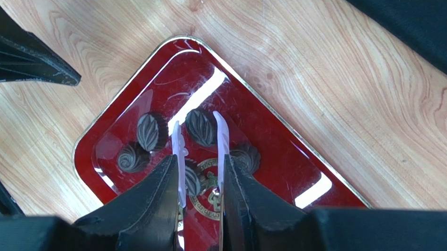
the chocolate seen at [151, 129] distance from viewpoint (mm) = 259
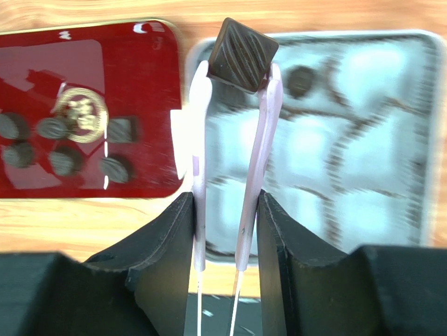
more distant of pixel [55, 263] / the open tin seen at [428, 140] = open tin seen at [428, 140]
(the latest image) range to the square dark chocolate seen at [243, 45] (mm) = 124
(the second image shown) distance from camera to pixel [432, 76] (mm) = 219
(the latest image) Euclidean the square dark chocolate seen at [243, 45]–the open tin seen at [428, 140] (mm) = 186
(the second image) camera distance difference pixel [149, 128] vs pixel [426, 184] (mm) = 64
